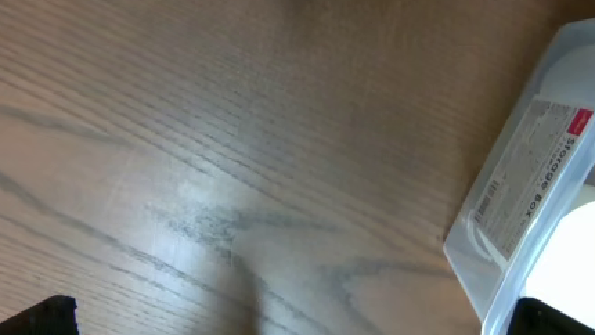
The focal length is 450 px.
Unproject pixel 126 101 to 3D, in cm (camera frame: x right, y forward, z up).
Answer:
(-10.5, 27.2, 4.0)

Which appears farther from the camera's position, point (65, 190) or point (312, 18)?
point (65, 190)

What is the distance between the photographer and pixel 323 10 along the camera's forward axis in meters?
0.260

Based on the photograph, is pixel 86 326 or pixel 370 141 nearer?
pixel 370 141

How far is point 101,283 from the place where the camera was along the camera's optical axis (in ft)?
1.004

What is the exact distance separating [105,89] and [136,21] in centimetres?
4.5

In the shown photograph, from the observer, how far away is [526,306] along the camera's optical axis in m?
0.090

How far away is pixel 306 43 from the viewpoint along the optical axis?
0.265 metres

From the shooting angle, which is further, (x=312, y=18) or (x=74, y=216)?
(x=74, y=216)

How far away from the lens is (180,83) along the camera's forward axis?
0.885 feet

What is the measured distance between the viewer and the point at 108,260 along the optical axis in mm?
301

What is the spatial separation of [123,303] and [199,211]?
90 mm

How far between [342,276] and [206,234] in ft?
0.315

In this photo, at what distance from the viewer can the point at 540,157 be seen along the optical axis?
0.221 meters

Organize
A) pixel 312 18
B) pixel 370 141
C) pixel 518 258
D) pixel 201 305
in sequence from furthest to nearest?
pixel 201 305 > pixel 370 141 > pixel 312 18 > pixel 518 258

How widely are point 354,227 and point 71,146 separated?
0.620 feet

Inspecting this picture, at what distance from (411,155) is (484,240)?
0.227 ft

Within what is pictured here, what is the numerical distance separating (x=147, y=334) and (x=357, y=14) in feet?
0.846

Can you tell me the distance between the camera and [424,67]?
27.1 centimetres

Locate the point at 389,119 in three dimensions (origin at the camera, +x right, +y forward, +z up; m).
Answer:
(0.057, 0.279, 0.030)

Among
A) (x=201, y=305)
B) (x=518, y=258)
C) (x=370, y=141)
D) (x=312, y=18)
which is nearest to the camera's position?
(x=518, y=258)

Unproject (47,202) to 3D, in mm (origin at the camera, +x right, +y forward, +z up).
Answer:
(-163, 289, -23)

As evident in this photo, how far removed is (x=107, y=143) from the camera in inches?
10.98
